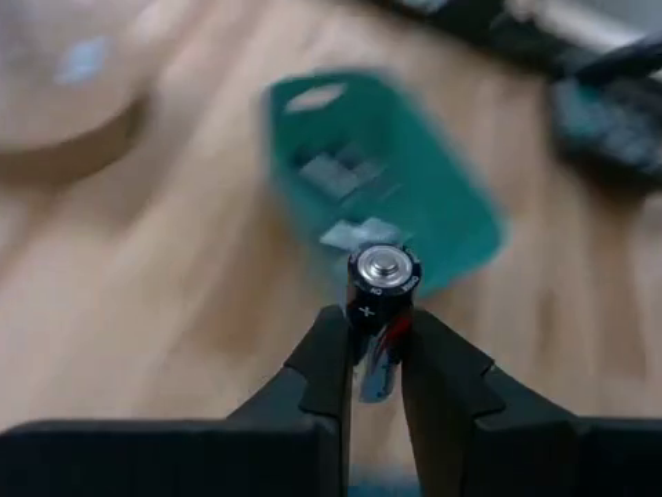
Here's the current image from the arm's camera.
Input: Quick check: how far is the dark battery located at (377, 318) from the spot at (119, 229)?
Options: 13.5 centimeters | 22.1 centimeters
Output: 22.1 centimeters
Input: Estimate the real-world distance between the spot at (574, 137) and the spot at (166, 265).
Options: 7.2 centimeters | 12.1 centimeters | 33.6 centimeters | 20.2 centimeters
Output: 33.6 centimeters
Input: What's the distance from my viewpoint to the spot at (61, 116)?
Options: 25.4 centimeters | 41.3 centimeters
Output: 25.4 centimeters
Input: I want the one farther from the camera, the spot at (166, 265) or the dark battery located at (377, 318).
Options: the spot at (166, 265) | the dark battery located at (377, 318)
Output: the spot at (166, 265)
